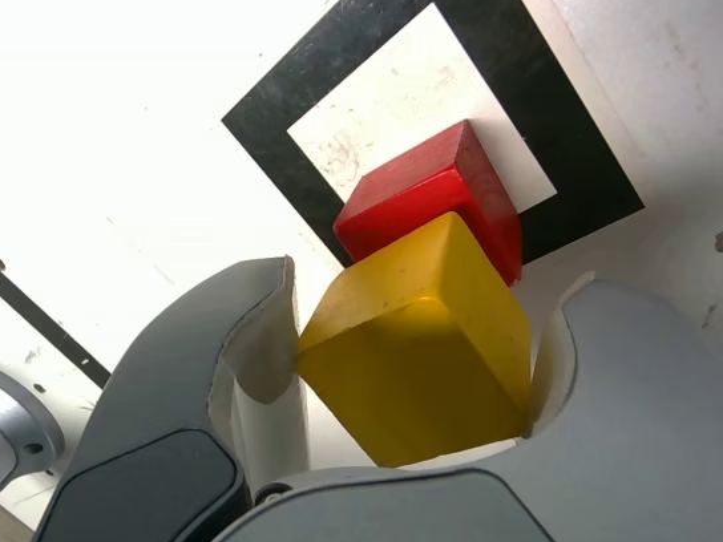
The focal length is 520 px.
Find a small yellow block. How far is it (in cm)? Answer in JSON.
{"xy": [413, 350], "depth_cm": 10.5}
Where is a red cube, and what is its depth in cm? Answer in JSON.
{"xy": [447, 174], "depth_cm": 13.4}
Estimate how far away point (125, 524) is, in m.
0.064
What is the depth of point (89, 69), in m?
0.195
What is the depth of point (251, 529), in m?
0.059
